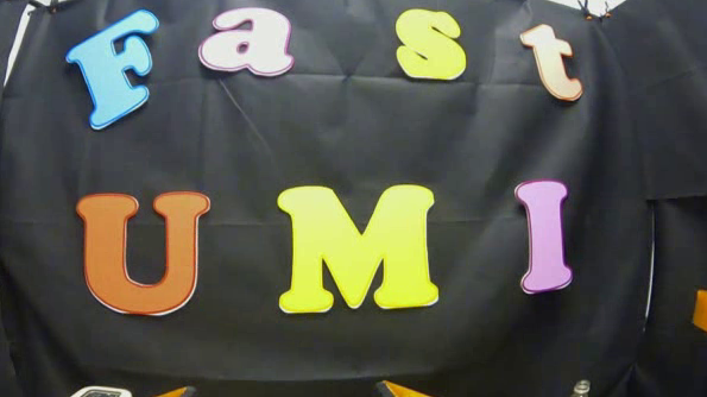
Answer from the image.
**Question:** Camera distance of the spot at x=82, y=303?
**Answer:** It's roughly 58.3 centimetres from the lens.

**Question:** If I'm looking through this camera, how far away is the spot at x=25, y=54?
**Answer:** The spot at x=25, y=54 sits about 61.6 centimetres away.

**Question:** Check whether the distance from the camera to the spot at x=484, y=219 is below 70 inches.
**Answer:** Yes

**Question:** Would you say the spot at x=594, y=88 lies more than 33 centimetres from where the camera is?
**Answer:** Yes

